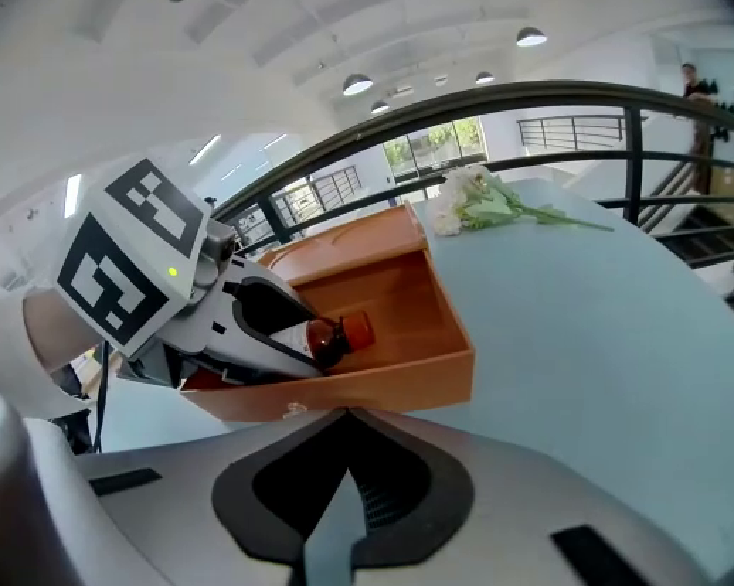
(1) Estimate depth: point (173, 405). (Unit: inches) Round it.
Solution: 8 in or so.
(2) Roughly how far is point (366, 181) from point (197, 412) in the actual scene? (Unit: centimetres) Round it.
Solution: 601 cm
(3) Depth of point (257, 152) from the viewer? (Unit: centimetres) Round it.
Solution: Around 363 cm.
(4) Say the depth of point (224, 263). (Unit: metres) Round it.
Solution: Somewhere near 0.13 m.
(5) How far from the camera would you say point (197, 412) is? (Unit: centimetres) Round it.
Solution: It's roughly 19 cm from the lens.
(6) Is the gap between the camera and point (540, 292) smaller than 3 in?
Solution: No.
